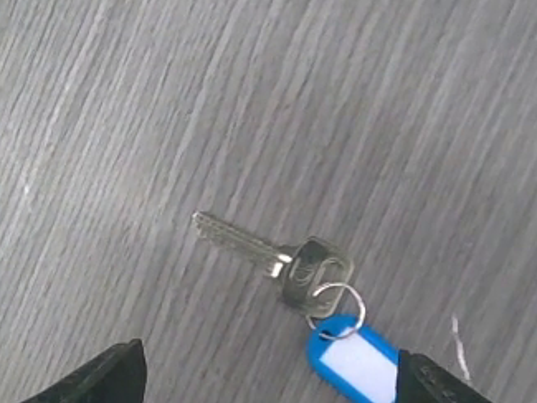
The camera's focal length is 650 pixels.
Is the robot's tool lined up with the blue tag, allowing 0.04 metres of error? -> No.
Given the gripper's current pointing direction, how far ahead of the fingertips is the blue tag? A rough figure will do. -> 0.03 metres.
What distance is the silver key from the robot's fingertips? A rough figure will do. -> 0.06 metres.
